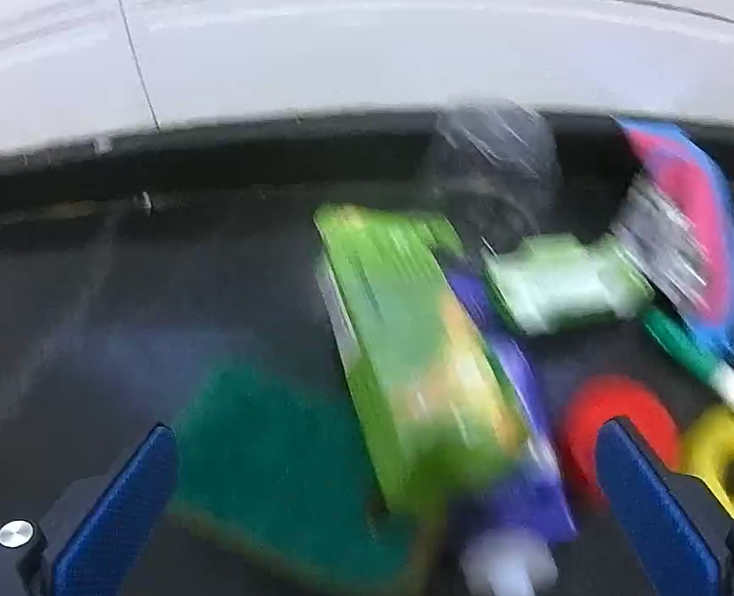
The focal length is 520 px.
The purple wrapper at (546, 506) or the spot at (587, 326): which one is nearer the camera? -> purple wrapper at (546, 506)
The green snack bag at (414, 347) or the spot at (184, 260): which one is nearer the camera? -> green snack bag at (414, 347)
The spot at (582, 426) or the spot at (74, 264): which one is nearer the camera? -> spot at (582, 426)
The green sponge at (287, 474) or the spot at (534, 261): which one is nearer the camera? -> green sponge at (287, 474)
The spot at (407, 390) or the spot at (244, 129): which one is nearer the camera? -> spot at (407, 390)
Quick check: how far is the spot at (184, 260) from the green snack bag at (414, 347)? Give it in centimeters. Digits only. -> 14.9
